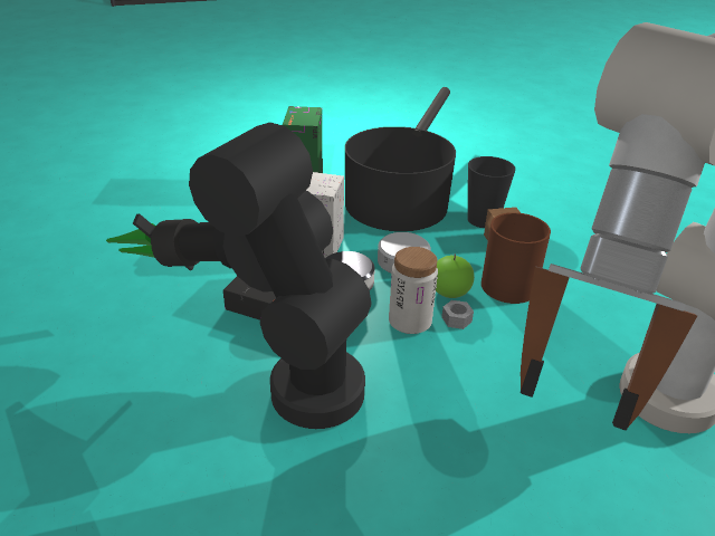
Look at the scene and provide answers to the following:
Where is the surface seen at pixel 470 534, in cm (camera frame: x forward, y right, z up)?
(66.7, 11.7, -27.4)

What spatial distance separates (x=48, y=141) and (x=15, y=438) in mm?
864

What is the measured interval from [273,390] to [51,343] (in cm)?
33.6

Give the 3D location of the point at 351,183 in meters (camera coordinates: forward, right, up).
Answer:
(1.149, -0.011, 0.149)

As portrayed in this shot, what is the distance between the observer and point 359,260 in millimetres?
1008

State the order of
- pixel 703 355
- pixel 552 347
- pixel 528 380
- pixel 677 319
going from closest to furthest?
pixel 677 319
pixel 528 380
pixel 703 355
pixel 552 347

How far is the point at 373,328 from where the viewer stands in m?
0.929

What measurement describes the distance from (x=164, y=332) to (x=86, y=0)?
2037 mm

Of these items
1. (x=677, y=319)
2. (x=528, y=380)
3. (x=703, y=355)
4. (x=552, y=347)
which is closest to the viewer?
(x=677, y=319)

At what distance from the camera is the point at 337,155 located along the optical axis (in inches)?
54.98

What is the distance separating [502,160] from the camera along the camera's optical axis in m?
1.152

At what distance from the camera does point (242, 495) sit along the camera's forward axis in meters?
0.698

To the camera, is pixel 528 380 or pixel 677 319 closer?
pixel 677 319

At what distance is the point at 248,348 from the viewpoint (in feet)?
2.913

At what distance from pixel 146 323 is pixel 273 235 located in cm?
34.8

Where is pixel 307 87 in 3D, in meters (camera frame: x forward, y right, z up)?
(1.738, -0.133, 0.483)

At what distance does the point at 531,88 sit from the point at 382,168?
71.4 centimetres

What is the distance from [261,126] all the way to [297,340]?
0.233 m

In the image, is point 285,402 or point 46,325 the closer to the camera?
point 285,402

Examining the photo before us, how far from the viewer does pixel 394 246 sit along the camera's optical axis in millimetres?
1045

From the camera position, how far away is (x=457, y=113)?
5.298 feet

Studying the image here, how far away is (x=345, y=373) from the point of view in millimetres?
796

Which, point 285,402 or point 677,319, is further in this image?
point 285,402
